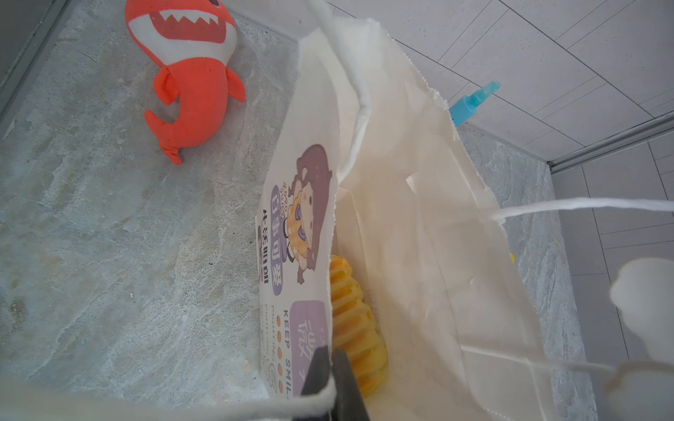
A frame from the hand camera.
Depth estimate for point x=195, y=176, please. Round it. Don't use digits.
thirty-three centimetres

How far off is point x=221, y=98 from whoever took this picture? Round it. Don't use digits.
thirty-three centimetres

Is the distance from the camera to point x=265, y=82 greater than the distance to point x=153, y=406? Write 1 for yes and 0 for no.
1

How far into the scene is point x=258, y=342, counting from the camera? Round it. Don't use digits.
thirty-two centimetres

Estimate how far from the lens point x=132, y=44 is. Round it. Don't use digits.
thirty-four centimetres

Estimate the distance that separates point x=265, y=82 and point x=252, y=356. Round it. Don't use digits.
forty-one centimetres

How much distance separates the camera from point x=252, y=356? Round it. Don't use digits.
thirty-one centimetres

